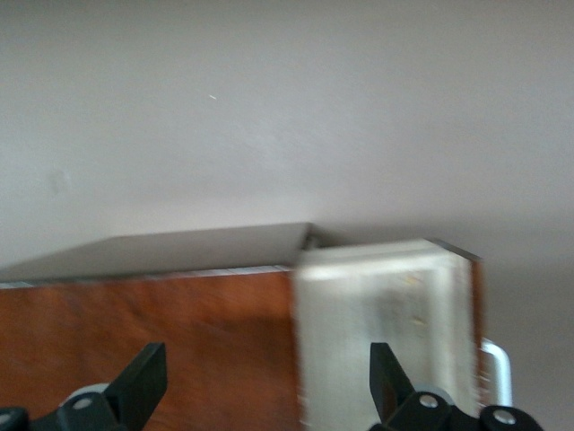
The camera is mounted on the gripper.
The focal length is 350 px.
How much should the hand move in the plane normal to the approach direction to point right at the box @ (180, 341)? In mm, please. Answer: Left: 62 millimeters and down: 24 millimeters.
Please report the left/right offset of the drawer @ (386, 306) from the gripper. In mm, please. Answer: Right: 78 millimeters.
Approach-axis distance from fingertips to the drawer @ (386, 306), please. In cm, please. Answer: 8.1 centimeters.
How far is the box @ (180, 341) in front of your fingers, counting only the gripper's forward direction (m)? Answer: 0.061 meters.
